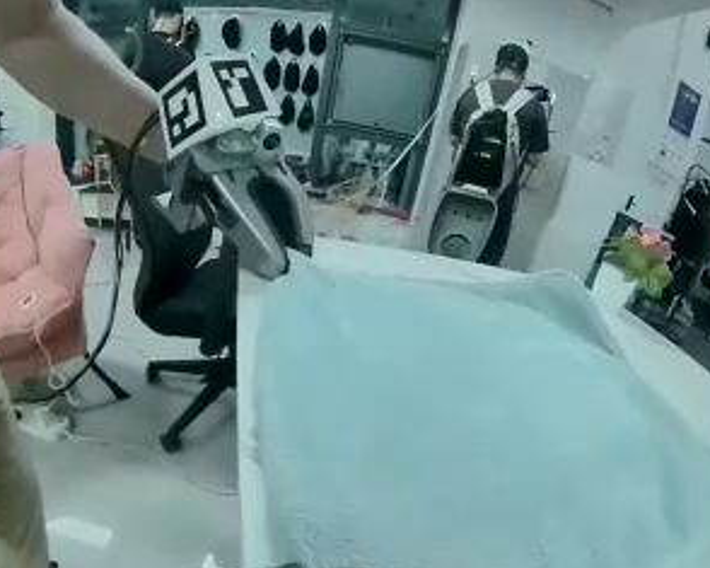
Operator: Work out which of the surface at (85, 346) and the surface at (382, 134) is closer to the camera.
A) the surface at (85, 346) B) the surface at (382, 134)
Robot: A
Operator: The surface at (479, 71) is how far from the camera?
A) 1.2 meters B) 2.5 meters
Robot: B
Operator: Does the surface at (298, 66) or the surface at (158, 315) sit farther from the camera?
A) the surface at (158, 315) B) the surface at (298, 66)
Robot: B
